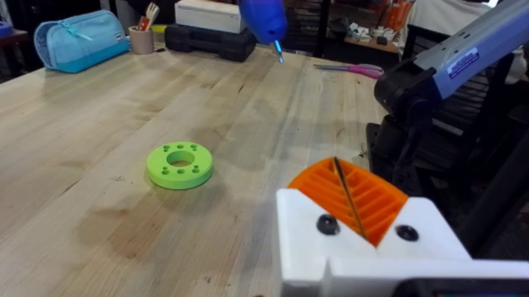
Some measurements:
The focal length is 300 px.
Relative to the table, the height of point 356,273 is 21.8cm.
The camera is 27.8cm above the table.
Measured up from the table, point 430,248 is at 21.1cm.
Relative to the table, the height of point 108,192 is 0.0cm.
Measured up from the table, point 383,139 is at 4.4cm.
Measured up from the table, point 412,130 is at 8.3cm.
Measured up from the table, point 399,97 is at 12.7cm.
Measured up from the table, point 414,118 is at 10.1cm.
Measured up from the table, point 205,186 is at 0.0cm.
